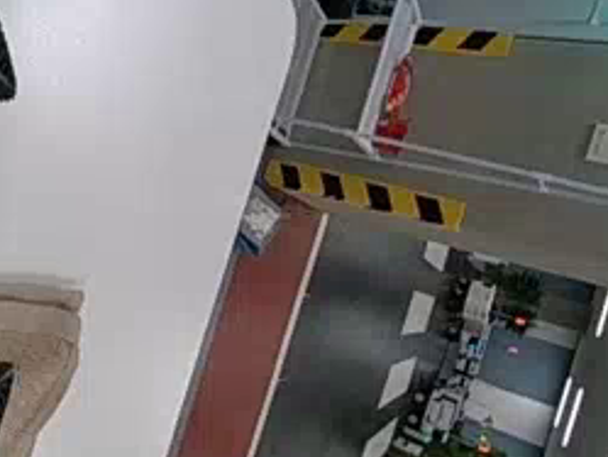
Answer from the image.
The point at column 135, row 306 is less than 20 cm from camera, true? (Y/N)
N.

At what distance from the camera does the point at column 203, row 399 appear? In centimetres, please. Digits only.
242

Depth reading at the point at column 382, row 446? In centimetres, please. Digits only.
761

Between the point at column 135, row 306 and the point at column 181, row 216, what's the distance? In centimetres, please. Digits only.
7

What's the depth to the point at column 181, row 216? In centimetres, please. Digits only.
39

